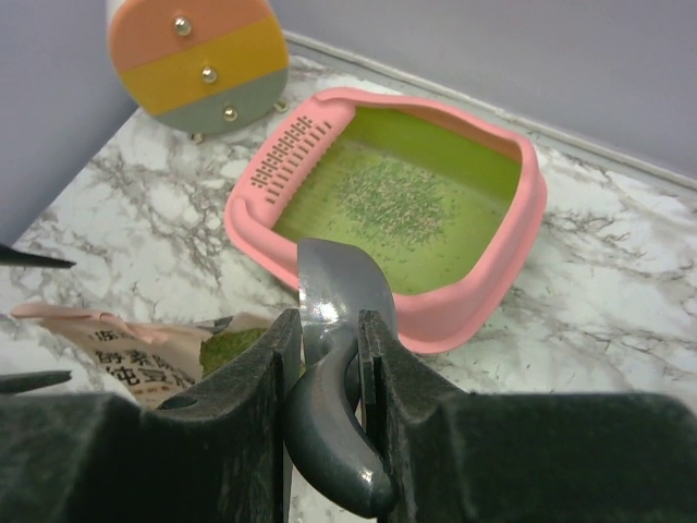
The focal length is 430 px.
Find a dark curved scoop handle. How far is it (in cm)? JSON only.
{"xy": [332, 452], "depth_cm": 8.7}
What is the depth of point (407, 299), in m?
0.408
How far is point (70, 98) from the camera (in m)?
0.708
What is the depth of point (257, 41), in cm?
57.9
